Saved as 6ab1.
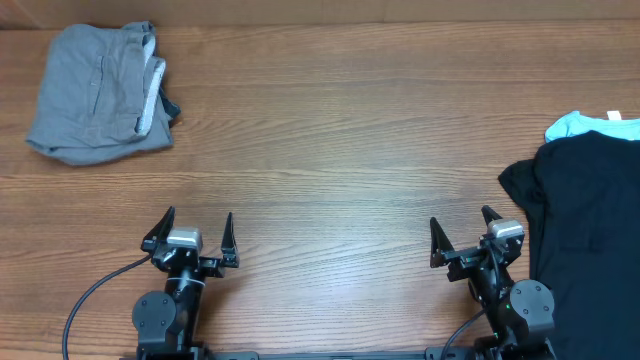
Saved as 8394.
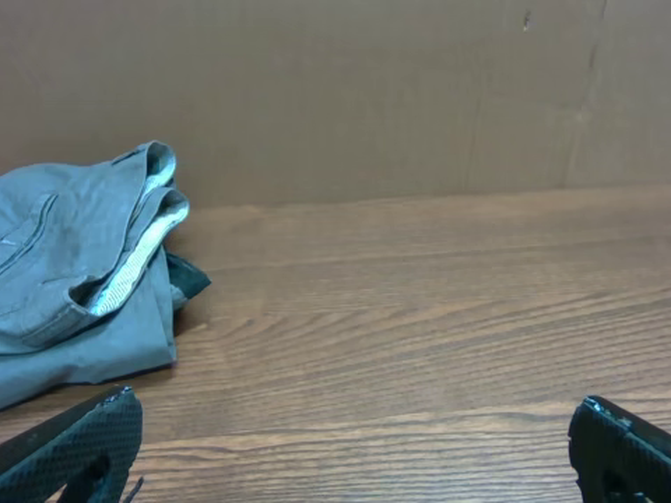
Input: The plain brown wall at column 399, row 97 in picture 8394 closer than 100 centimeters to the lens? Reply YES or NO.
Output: YES
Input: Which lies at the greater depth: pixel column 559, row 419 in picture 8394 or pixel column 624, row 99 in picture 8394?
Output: pixel column 624, row 99 in picture 8394
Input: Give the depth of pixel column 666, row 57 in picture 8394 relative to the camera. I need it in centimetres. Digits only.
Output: 55.4
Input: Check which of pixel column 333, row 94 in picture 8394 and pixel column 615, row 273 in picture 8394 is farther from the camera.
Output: pixel column 333, row 94 in picture 8394
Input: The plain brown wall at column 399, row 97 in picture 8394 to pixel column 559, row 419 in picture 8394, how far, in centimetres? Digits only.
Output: 40.7
